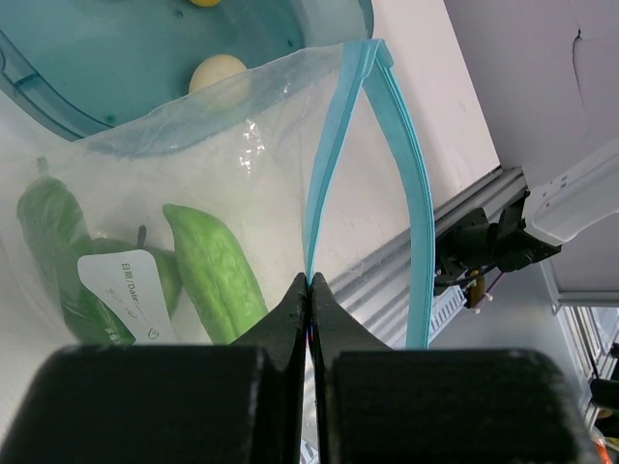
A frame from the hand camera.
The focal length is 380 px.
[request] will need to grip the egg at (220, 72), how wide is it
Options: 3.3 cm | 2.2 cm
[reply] 2.2 cm
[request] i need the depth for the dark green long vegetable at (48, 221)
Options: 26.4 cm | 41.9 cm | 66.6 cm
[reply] 26.4 cm
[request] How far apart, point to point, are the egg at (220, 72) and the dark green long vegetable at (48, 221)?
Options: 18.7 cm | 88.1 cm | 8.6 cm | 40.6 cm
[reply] 18.7 cm
